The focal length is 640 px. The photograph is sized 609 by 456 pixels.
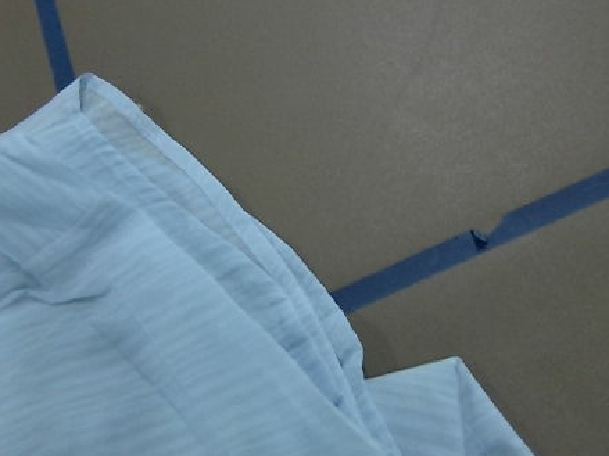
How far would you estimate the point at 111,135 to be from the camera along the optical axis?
10.66 inches

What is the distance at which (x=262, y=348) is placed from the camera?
213mm

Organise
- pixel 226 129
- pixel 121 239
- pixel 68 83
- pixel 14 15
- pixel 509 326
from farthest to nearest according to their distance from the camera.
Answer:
pixel 14 15, pixel 68 83, pixel 226 129, pixel 121 239, pixel 509 326

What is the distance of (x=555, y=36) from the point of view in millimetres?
250

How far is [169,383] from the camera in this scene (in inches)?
8.51

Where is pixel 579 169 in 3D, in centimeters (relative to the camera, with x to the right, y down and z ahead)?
(9.7, -2.1, 22.3)

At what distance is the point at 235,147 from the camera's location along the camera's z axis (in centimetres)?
26.4

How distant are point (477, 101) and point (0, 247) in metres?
0.192

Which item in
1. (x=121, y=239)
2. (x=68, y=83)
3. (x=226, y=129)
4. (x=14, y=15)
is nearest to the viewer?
(x=121, y=239)

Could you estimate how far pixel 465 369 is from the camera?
0.645 ft

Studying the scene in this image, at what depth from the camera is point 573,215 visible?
0.216 meters

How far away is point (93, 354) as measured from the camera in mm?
229

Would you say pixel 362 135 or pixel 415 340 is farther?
pixel 362 135

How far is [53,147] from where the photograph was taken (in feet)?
0.872

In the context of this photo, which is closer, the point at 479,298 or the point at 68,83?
the point at 479,298

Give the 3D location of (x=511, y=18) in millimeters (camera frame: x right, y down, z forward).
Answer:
(84, -85, 259)

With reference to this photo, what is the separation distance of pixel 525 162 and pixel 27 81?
229mm

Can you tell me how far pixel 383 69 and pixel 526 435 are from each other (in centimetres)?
15.2

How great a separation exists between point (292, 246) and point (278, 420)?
65 millimetres

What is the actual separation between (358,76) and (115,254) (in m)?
0.119

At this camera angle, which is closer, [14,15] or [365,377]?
[365,377]

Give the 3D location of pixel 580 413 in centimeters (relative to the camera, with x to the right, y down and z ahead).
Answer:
(8.3, 5.6, 18.7)

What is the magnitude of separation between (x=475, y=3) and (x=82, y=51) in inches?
7.10
